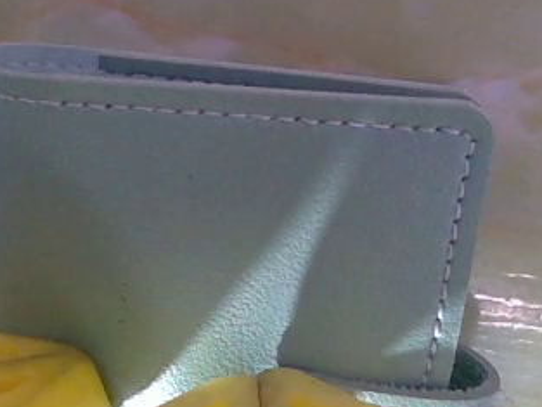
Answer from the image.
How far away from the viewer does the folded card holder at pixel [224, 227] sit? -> 93 millimeters
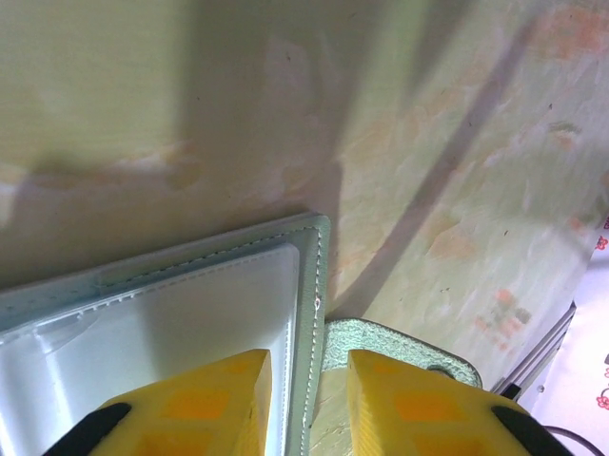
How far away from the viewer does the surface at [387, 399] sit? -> 67 millimeters
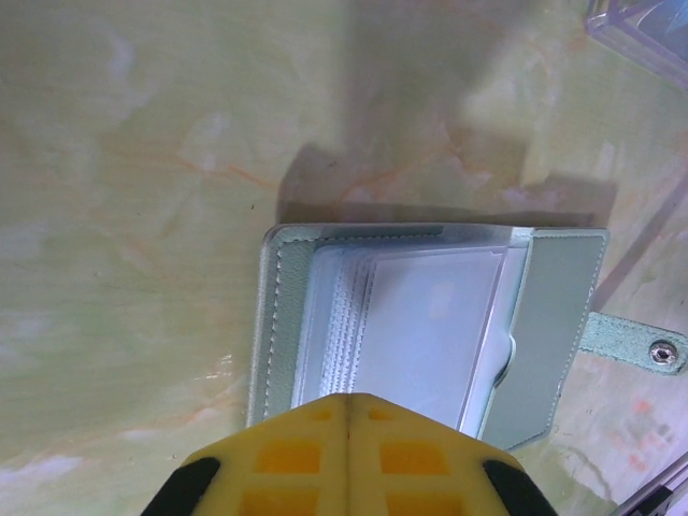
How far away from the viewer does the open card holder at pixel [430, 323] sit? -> 120 millimeters
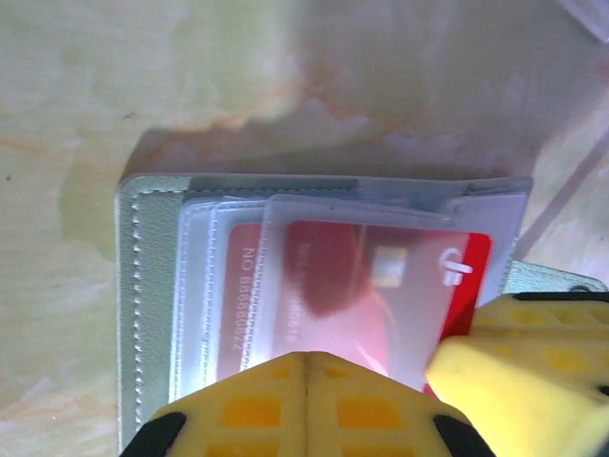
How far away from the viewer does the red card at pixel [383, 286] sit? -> 107 millimeters
